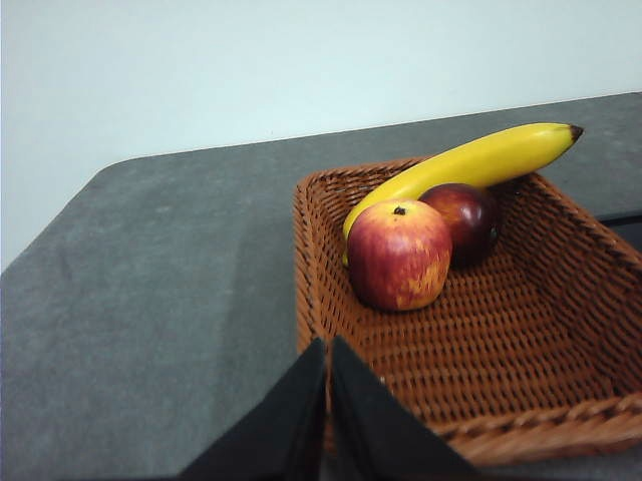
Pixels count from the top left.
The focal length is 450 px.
1. Estimate how far the red apple at (x=399, y=255) lies from the dark plum at (x=465, y=217) in the physical scene.
7.4 centimetres.
2. How far away from the viewer does the banana at (x=471, y=162) sit?
35.6 centimetres.
3. Measure how far the banana at (x=471, y=162) and the point at (x=414, y=151) are from each other.
25.6 centimetres.
4. Could you tell me how far apart the point at (x=262, y=244) and the point at (x=245, y=250) really are?
1.7 centimetres.
